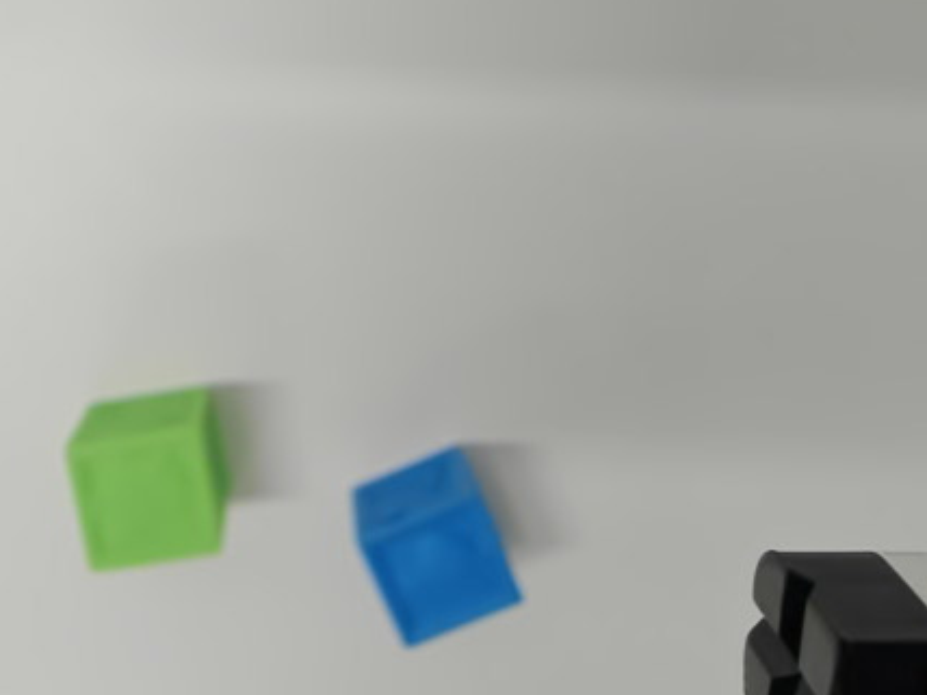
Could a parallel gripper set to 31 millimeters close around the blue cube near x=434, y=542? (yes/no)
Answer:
no
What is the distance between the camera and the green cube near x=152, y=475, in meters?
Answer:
0.433 meters
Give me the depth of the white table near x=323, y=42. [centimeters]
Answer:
45.0 centimeters
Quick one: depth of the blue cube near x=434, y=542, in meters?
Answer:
0.449 meters
